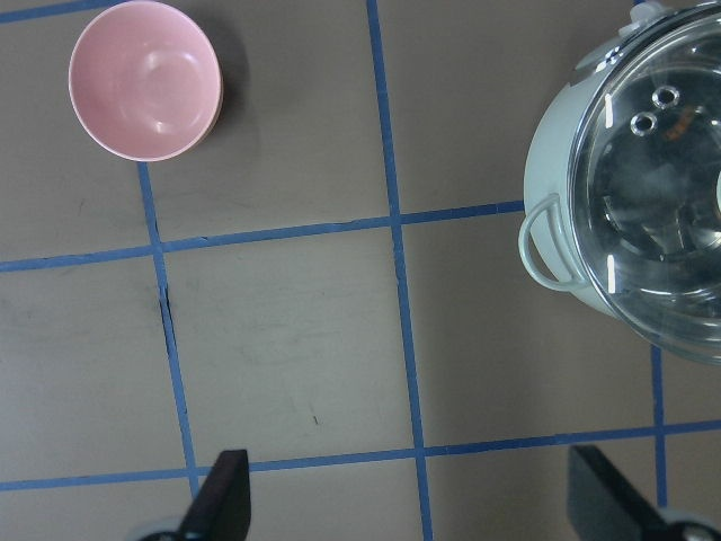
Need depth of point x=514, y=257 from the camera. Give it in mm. 503 millimeters or so.
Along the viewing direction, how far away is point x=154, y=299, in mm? That's 526 millimeters.
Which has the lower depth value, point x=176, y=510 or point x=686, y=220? It looks like point x=686, y=220 is nearer.
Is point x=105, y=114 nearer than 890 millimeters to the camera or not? Yes.
